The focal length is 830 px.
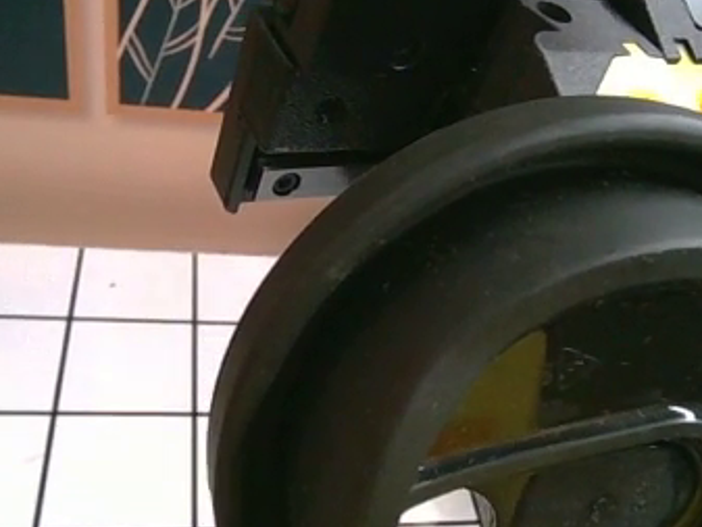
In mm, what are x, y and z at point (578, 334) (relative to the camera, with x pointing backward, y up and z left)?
(-92, -8, -25)

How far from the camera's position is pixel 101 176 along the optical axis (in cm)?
76.9

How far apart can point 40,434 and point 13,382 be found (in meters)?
0.055

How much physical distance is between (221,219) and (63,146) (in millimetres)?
162

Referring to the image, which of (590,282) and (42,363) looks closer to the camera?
(590,282)

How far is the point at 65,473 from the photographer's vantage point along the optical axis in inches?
21.84

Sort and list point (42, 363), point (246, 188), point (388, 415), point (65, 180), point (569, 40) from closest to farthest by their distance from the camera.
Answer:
point (388, 415)
point (569, 40)
point (246, 188)
point (42, 363)
point (65, 180)

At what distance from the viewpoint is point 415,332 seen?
82mm

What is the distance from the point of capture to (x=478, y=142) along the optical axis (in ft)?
0.278

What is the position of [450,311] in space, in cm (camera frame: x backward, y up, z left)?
(-8.1, -0.5, -1.0)

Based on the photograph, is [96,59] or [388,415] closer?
[388,415]

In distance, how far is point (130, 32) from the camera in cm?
69.3

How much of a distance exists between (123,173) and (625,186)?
2.387 ft

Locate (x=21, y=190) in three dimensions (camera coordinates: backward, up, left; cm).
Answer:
(-76.5, 6.7, 30.4)

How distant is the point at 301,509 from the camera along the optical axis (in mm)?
90

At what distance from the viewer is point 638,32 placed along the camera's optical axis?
13.6 centimetres

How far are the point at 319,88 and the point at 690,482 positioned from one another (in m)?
0.082

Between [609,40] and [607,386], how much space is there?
59 millimetres

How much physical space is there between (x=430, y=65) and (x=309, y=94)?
0.021 metres

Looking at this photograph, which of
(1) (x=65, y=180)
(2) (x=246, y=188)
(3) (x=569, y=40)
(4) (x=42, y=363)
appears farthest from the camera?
(1) (x=65, y=180)

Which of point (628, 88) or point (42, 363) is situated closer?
point (628, 88)

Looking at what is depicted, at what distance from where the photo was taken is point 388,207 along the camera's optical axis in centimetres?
8.3

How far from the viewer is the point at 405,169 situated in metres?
0.085
